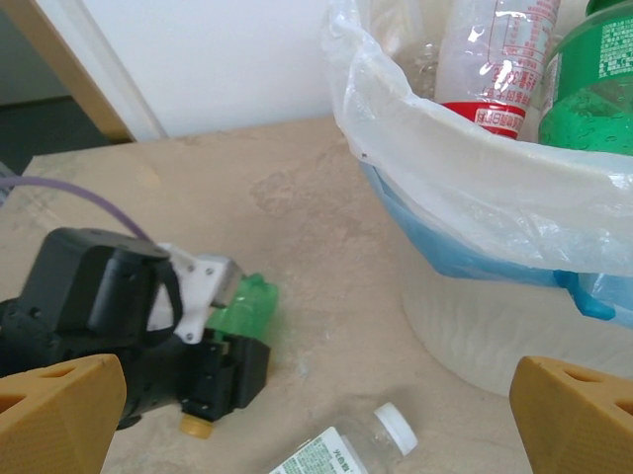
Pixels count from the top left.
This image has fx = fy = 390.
Answer false or true: in the wrist camera view, the gripper is to the left of the orange cap seen at <195, 428>. Answer: false
Scanning sideways across the image, starting from which edge, right or left, would the orange cap seen at <195, 428> turn up sooner? Answer: left
